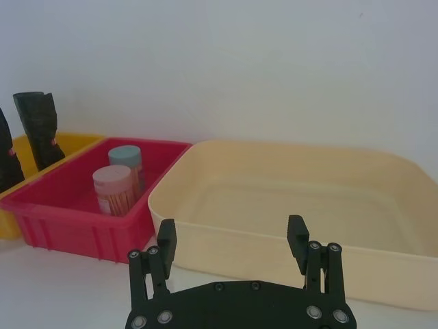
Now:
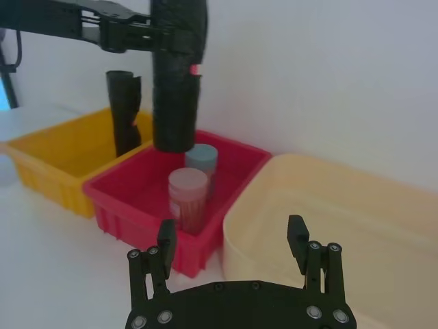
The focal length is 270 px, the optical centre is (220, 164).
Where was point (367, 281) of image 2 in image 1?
hidden
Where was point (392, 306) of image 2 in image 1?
hidden
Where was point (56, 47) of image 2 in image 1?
out of view
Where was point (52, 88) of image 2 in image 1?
out of view
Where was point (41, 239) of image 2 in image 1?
out of view
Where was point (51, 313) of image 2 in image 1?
out of view
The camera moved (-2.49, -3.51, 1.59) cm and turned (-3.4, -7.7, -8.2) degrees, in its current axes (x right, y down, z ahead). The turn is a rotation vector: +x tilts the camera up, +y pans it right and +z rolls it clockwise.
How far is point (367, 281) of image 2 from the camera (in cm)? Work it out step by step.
Match in image 1: hidden, so can't triangulate
Depth by eye ≈ 32.3 cm
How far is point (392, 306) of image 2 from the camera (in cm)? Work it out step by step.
Match in image 1: hidden, so can't triangulate
Depth by eye ≈ 29.8 cm
